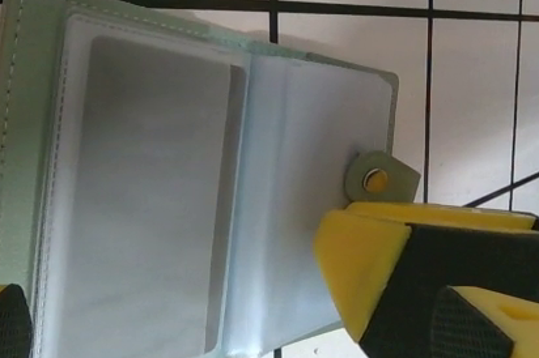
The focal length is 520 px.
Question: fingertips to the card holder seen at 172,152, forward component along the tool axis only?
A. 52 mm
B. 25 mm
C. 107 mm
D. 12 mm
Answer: A

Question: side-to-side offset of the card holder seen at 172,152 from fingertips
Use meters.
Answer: 0.016 m to the left

